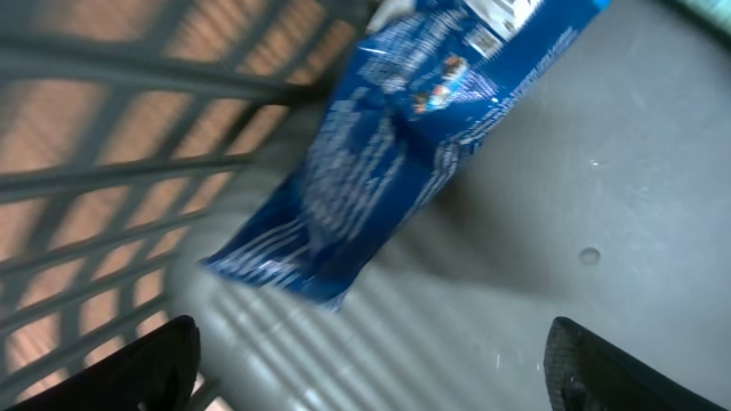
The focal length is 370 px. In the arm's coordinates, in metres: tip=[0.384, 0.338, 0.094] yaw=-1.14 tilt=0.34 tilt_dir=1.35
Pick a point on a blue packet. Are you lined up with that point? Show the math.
Blue packet: pixel (442, 70)
Spot straight below the gripper: (408, 247)
Offset right in the image: about 0.013 m
Offset up in the image: about 0.068 m
Image right, in the arm's axes = (cos(yaw), sin(yaw)) = (cos(-1.14), sin(-1.14)) = (0.418, -0.909)
Image up, in the arm's axes = (-sin(yaw), cos(yaw)) = (0.909, 0.418)
Move = offset right * image right + offset up * image up = 0.013 * (0.418, -0.909) + 0.068 * (0.909, 0.418) = (0.067, 0.017) m
Target = tip + move = (0.384, 0.338) + (0.067, 0.017) = (0.451, 0.355) m
Length of the move = sqrt(0.067^2 + 0.017^2) = 0.069 m
Lined up (within 0.02 m)? 0.069 >= 0.02, so no
